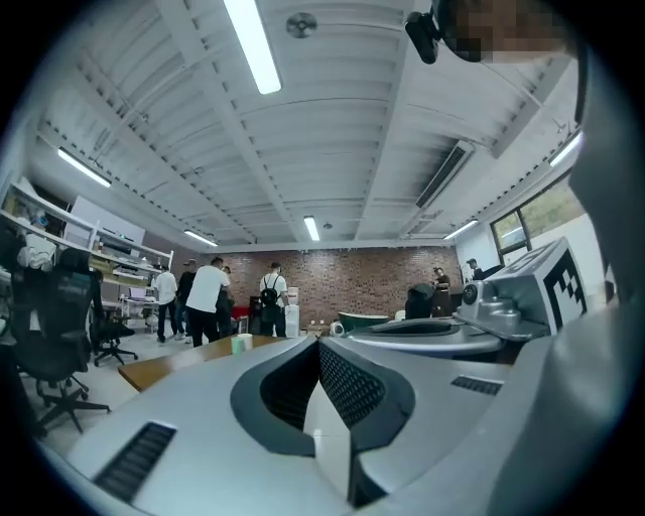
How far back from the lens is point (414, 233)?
3.88 meters
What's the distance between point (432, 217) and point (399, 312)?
2.54 meters
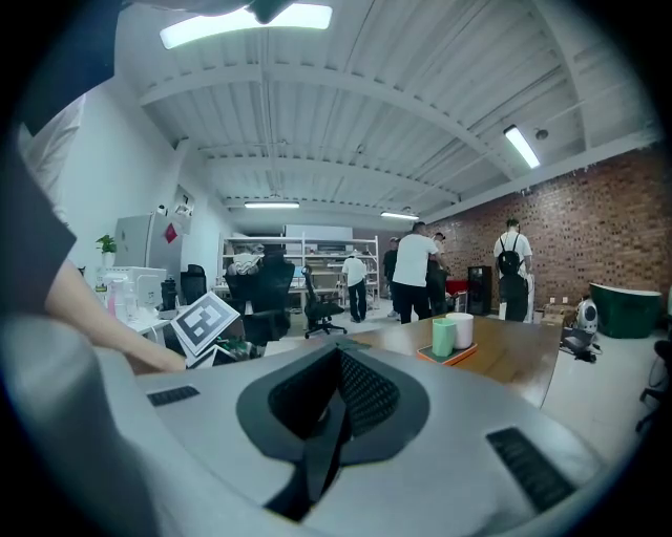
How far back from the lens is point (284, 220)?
3.81 meters
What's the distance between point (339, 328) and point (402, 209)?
3.63 meters
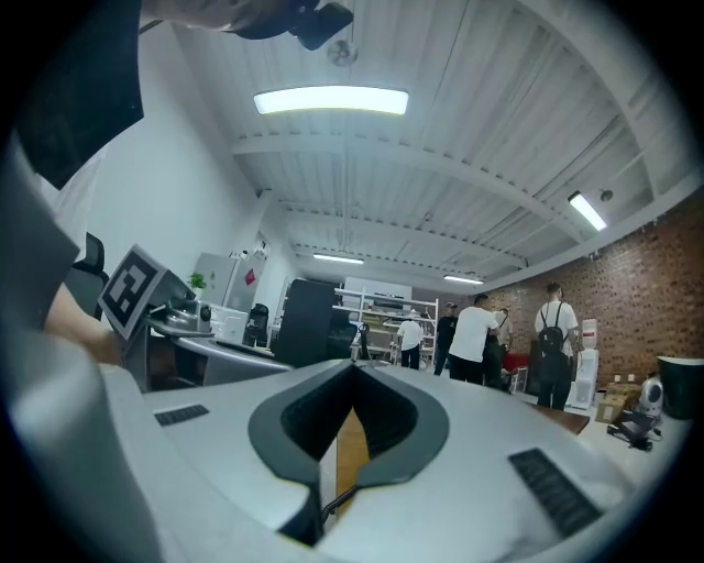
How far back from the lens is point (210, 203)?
1.48 meters
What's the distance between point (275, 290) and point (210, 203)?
2.16 meters
